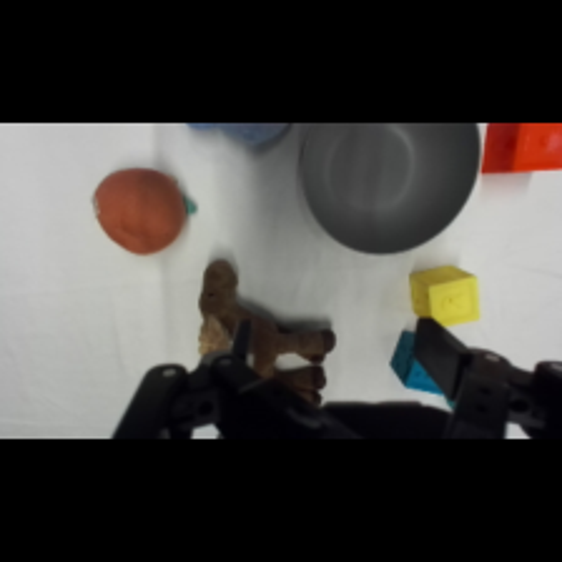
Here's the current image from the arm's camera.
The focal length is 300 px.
depth at the surface at (400, 307) = 41.2 cm
nearer item, the surface at (297, 322) vs the surface at (360, 181) = the surface at (360, 181)
Distance (the surface at (196, 395), the surface at (400, 307)) = 36.7 cm
the surface at (196, 395) camera range = 9.8 cm
deeper of the surface at (161, 239) and the surface at (161, 355) = the surface at (161, 355)
